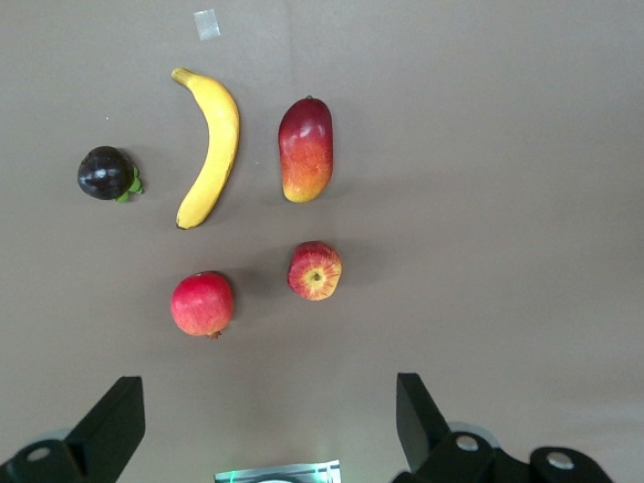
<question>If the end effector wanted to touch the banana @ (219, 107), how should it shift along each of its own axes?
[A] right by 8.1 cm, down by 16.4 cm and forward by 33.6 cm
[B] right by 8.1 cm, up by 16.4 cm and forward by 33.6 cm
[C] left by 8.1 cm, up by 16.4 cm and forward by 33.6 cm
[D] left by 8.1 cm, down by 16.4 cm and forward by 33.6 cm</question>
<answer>[C]</answer>
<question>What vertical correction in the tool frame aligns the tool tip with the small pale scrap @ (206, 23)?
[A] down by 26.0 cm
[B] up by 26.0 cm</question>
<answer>[B]</answer>
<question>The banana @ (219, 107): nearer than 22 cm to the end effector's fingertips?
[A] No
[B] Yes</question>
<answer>[A]</answer>
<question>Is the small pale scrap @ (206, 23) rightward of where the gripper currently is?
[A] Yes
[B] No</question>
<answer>[B]</answer>
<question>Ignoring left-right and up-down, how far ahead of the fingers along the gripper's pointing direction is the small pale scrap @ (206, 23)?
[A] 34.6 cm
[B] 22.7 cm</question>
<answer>[A]</answer>
